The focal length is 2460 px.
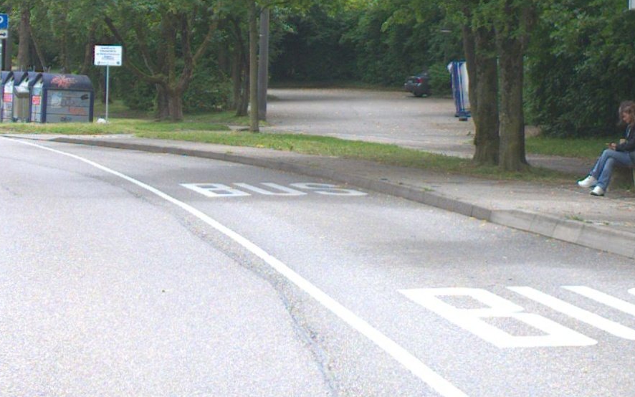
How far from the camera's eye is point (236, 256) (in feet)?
67.9

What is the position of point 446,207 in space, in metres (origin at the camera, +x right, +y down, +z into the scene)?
(1.48, 0.10, 28.26)

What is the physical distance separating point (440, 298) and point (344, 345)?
3.09m

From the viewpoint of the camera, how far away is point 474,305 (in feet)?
54.2

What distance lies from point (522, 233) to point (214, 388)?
11932mm

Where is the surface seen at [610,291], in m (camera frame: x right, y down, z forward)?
(2.08, 0.65, 17.60)

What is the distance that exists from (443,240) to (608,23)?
34.6 m

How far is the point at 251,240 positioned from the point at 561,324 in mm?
7627

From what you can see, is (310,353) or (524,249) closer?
(310,353)

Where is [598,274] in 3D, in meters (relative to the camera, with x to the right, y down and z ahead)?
(2.16, 0.58, 18.97)

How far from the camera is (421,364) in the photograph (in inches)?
519

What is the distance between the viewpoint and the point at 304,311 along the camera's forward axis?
16125mm

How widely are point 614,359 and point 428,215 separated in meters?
13.2

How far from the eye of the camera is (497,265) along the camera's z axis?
19.8 metres

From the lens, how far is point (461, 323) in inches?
608

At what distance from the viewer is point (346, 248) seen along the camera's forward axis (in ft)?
71.3

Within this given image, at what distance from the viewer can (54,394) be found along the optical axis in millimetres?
11718

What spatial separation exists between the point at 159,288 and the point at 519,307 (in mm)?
2755

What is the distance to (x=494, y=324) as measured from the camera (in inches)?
607
